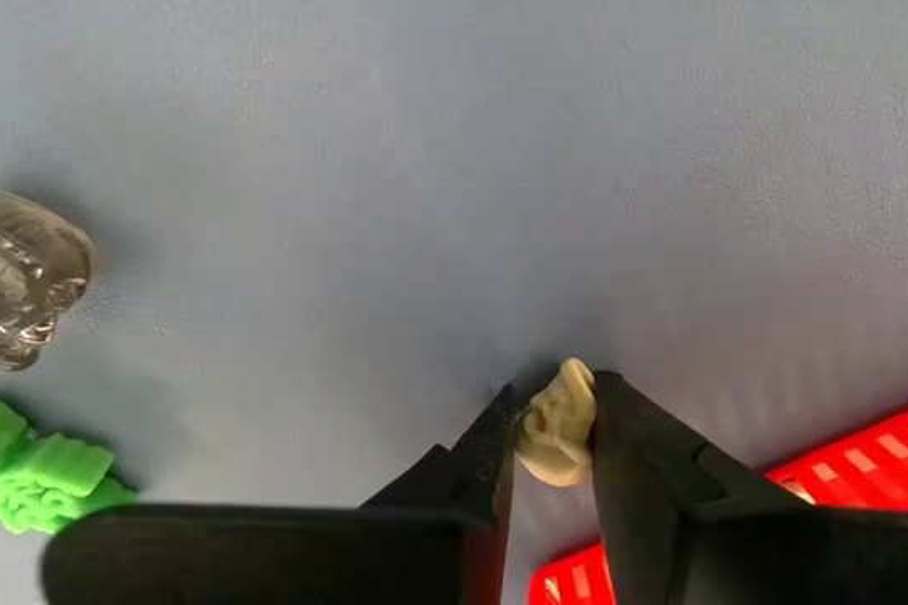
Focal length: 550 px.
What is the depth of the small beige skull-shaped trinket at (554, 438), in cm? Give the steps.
Physical size ≈ 2.2 cm
Opposite edges: (550, 484), (563, 364)
Size in pixels = √((563 − 550)² + (484 − 364)²) = 121 px
Depth = focal length × physical size ÷ size in pixels = 550 × 2.2 ÷ 121 = 10.0 cm
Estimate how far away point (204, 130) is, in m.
0.078
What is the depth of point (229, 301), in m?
0.091
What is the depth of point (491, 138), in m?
0.083
